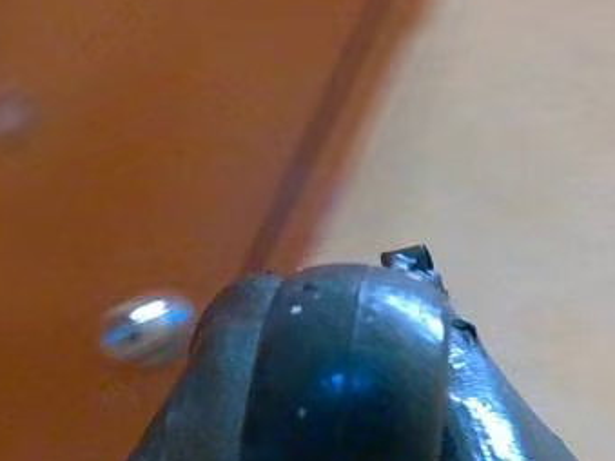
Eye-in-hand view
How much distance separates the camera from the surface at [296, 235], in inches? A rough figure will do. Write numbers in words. Twenty-three inches
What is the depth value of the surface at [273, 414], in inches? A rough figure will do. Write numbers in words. Two inches
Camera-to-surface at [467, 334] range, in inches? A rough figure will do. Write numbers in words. Three inches
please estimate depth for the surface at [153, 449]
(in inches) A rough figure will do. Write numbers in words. Three inches
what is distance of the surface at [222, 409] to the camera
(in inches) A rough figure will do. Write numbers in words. Three inches
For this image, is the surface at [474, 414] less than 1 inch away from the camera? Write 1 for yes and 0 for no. 0
